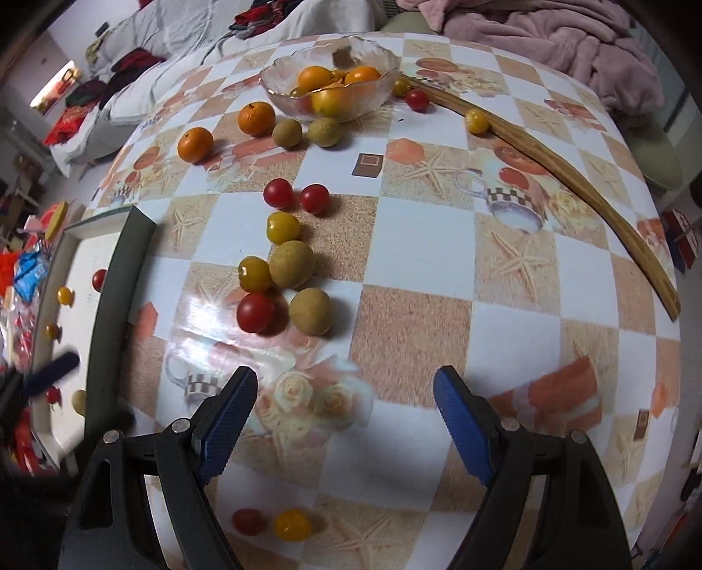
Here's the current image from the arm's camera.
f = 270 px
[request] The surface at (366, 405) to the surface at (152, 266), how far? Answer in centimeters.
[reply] 20.7 cm
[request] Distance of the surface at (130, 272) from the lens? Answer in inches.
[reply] Depth: 7.2 in.
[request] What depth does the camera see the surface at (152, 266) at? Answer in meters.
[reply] 0.192 m or so.
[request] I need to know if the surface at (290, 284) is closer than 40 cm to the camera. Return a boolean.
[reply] True
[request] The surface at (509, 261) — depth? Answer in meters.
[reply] Estimated at 0.149 m.
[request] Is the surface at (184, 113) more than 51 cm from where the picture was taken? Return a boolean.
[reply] False
